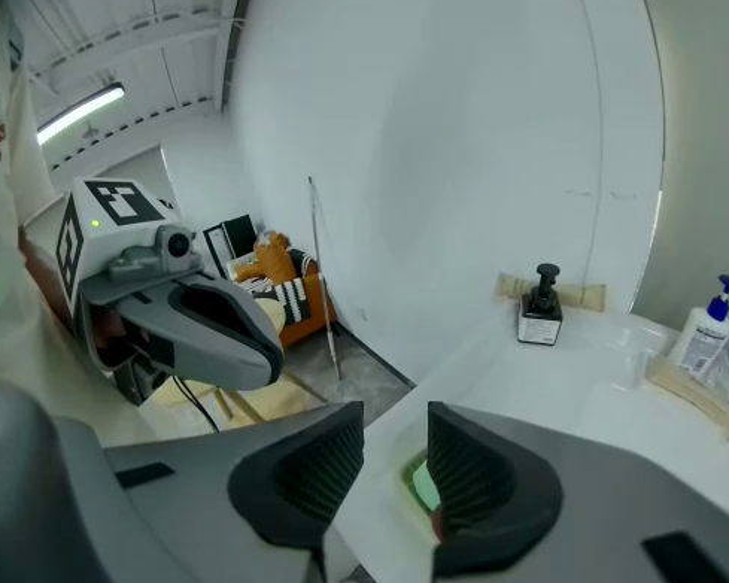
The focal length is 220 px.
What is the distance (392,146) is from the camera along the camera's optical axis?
21.86 inches

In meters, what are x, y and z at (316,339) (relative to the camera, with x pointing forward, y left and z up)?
(1.731, 0.374, -0.368)

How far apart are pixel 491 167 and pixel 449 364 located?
376 mm

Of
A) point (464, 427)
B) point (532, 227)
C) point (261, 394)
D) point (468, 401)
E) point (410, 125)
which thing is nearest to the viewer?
point (464, 427)

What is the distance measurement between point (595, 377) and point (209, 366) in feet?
1.483

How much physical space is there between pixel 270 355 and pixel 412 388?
45.71 inches

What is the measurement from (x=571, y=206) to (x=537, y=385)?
29.7 cm

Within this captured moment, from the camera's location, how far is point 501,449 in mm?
57

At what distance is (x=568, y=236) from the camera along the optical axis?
29.0 centimetres

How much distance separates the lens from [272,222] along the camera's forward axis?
7.430ft

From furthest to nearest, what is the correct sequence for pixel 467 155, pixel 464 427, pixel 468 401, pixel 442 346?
pixel 442 346, pixel 467 155, pixel 468 401, pixel 464 427

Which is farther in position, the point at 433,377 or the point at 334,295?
the point at 334,295

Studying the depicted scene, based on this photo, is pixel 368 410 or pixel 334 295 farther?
pixel 334 295

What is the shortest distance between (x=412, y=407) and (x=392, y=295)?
2.005 ft

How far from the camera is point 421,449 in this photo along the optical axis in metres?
0.233

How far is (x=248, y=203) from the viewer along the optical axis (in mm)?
2945

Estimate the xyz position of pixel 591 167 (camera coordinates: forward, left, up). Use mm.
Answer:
(218, -336, 197)

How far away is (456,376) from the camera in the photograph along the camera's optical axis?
12.18 inches

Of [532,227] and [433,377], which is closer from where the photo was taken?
[433,377]

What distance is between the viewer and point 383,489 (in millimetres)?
201

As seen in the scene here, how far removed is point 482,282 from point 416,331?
1.295ft

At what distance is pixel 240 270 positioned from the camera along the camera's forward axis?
2359mm

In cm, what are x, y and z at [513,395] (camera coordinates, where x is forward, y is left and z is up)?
(26.1, -21.1, -15.1)
